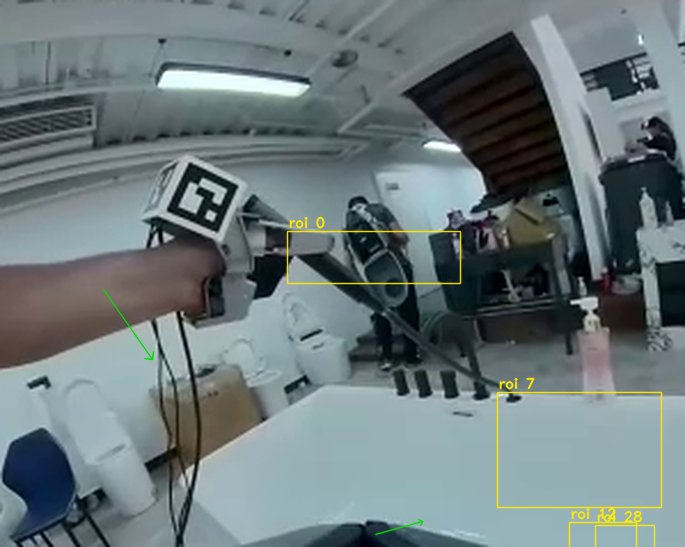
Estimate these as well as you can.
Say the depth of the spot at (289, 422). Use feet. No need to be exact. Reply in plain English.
Estimated at 4 ft.
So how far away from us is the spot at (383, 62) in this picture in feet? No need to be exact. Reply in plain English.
The depth is 10 ft.
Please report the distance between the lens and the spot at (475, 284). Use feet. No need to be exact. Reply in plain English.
Approximately 10 ft.
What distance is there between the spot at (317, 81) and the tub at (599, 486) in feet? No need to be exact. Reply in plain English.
It comes to 12 ft.
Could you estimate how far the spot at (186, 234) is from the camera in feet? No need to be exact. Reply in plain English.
About 1 ft from the camera.
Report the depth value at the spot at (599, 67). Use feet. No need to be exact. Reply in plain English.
20 ft or so.
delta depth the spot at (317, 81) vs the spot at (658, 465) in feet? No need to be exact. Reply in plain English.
The spot at (317, 81) is 9 ft farther back.
